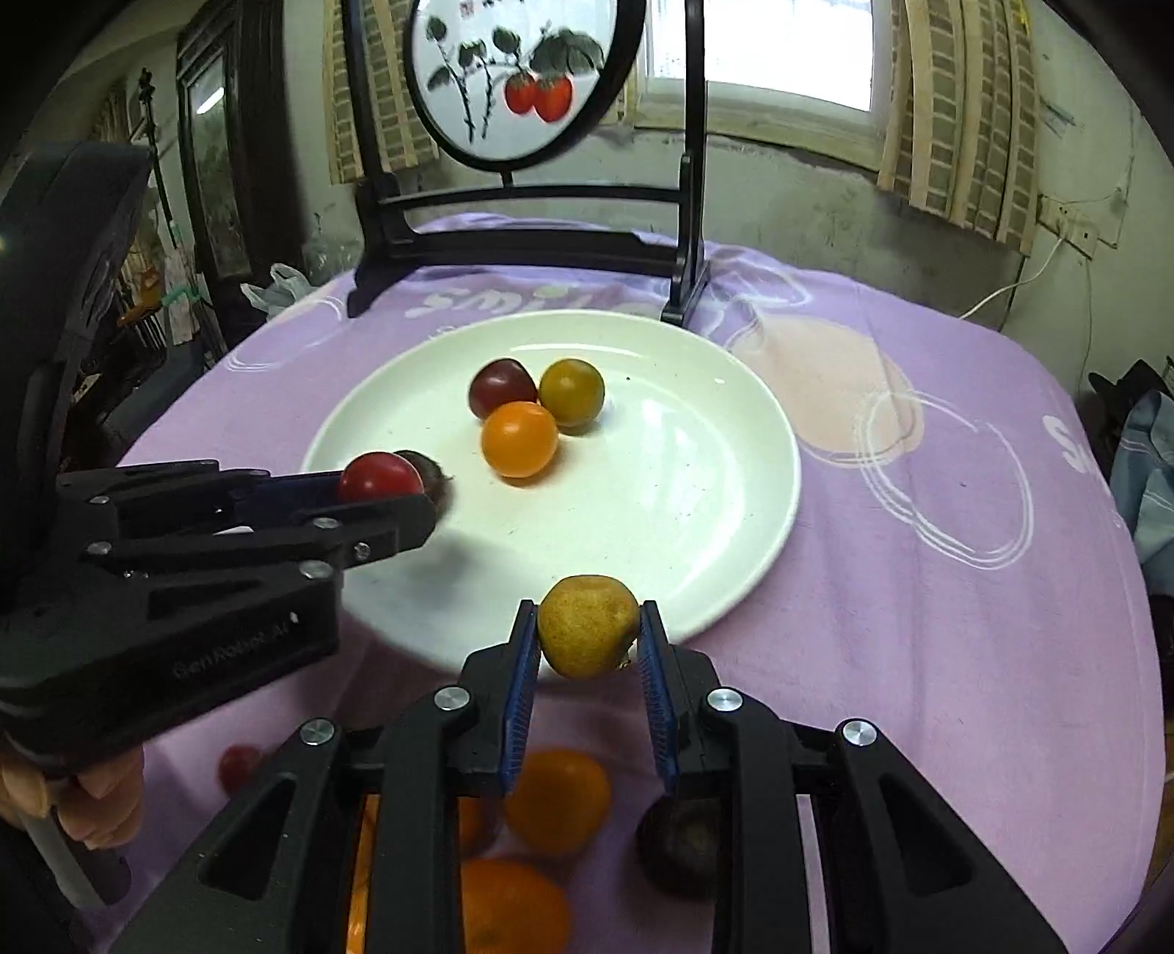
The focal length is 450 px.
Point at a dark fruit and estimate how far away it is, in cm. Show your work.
Position in the image: (503, 382)
Endpoints: (468, 397), (530, 375)
Size in pixels = √((530 − 468)² + (397 − 375)²) = 66 px
Real size ≈ 3.7 cm
Distance from the camera = focal length × real size ÷ size in pixels = 450 × 3.7 ÷ 66 = 25.2 cm
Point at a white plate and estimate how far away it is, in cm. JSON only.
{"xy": [679, 494], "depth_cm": 22.1}
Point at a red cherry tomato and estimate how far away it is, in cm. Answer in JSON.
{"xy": [381, 475], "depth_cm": 14.1}
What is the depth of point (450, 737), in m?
0.07
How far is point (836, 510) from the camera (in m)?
0.21
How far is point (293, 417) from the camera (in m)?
0.29
